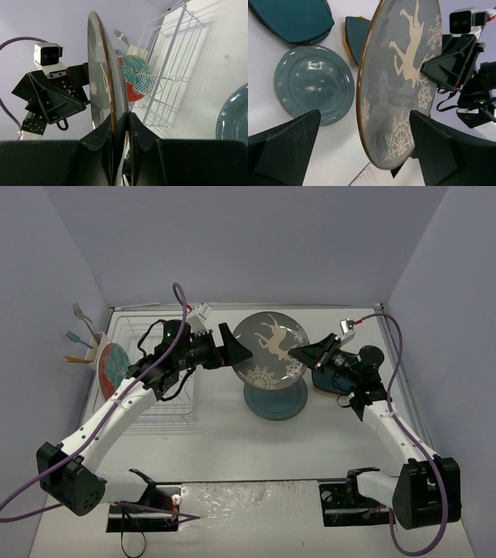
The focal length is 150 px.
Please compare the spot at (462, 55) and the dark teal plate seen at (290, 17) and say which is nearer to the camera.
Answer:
Of the spot at (462, 55) and the dark teal plate seen at (290, 17), the shallower in depth is the spot at (462, 55).
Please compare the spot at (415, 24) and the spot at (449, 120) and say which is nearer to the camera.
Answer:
Of the spot at (415, 24) and the spot at (449, 120), the shallower in depth is the spot at (415, 24).
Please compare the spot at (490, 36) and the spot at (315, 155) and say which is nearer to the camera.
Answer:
Of the spot at (490, 36) and the spot at (315, 155), the shallower in depth is the spot at (315, 155).
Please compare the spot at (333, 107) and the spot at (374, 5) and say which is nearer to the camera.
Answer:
Of the spot at (333, 107) and the spot at (374, 5), the shallower in depth is the spot at (333, 107).
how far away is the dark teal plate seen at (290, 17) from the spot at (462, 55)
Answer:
The Euclidean distance from the spot at (462, 55) to the dark teal plate seen at (290, 17) measures 15.0in.
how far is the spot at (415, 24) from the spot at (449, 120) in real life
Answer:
A string stretched from the spot at (449, 120) to the spot at (415, 24) would measure 28.4in.
